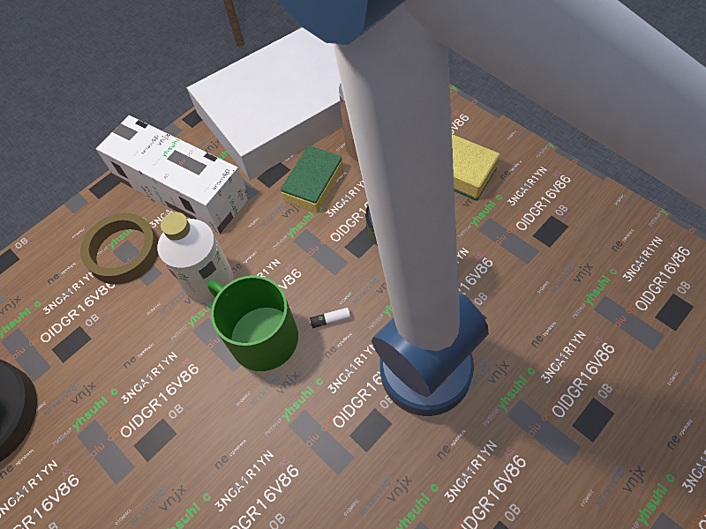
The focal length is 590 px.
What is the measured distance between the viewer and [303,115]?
85.0 centimetres

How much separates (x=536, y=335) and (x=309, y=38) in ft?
1.858

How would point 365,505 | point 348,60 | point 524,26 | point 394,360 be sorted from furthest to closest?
point 365,505 → point 394,360 → point 348,60 → point 524,26

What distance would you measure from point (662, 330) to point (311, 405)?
43.2cm

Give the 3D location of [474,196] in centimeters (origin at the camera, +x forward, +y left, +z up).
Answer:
(81.9, -16.7, 9.4)

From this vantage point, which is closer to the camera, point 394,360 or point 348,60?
point 348,60

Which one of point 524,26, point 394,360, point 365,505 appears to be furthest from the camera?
point 365,505

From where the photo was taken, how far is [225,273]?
0.757 m

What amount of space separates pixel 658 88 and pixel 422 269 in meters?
0.207

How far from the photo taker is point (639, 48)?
0.298 m

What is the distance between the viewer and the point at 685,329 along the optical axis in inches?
28.21

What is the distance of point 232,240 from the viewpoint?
0.821 m

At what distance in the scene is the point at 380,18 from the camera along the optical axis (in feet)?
0.880

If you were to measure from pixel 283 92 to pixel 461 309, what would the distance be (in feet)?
1.526

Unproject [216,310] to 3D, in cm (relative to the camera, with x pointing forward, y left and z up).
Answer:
(68.4, 15.7, -5.3)

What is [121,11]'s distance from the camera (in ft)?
7.403

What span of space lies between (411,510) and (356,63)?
498mm

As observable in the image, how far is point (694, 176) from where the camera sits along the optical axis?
0.345 metres

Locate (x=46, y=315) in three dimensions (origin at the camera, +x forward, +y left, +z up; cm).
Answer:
(78.4, 40.5, -6.7)

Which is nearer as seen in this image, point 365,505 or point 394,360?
point 394,360

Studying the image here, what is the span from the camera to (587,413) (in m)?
0.676

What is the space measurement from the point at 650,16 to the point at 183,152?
190.8 centimetres

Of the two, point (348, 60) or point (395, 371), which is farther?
point (395, 371)
